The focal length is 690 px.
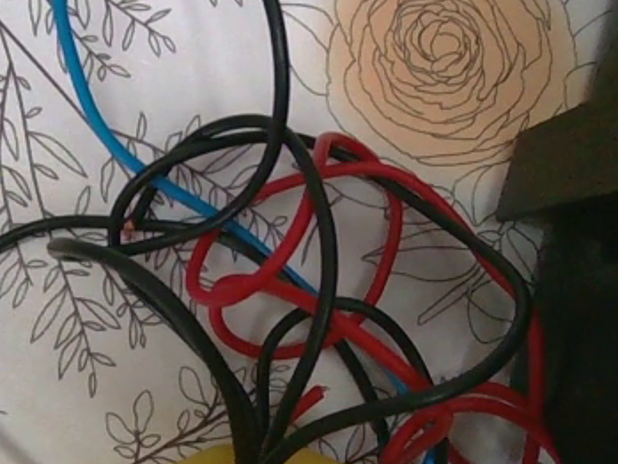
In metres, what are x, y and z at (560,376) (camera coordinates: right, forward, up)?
(0.034, 0.097, -0.019)

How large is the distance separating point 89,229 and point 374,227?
1.66 inches

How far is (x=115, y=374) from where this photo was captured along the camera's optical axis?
3.76 inches

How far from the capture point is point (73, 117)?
0.320 ft

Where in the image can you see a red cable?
[397, 227]

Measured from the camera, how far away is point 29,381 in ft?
0.305

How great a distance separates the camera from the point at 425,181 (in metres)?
0.108

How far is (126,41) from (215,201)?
0.089 ft

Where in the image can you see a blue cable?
[68, 34]

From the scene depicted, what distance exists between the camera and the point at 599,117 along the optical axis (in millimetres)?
89

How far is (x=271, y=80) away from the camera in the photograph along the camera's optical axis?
0.104 metres

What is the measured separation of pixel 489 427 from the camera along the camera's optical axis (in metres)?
0.107

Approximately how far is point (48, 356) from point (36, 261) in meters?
0.014

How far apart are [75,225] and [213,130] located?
0.080ft

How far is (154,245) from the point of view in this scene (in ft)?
0.312

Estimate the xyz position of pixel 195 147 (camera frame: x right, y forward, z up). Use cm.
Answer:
(-1.6, 9.9, 1.2)
